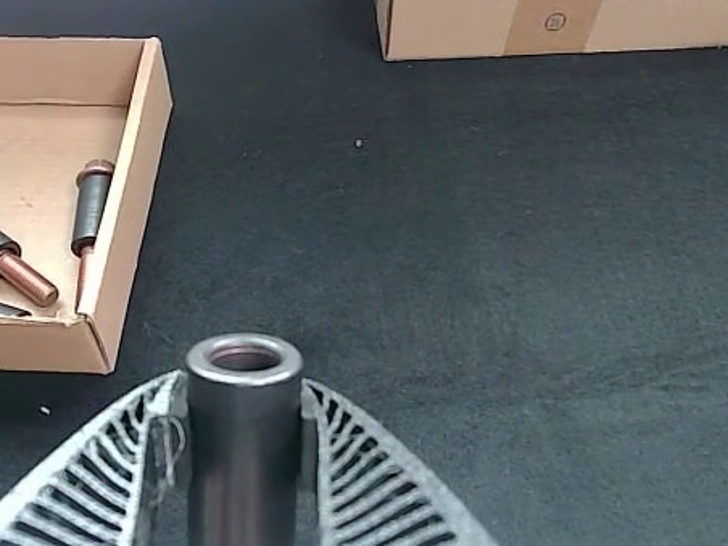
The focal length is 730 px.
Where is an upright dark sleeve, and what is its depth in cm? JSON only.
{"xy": [242, 458], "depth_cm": 12.0}
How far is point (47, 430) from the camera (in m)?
0.28
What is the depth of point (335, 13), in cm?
41.2
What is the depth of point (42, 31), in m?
0.41
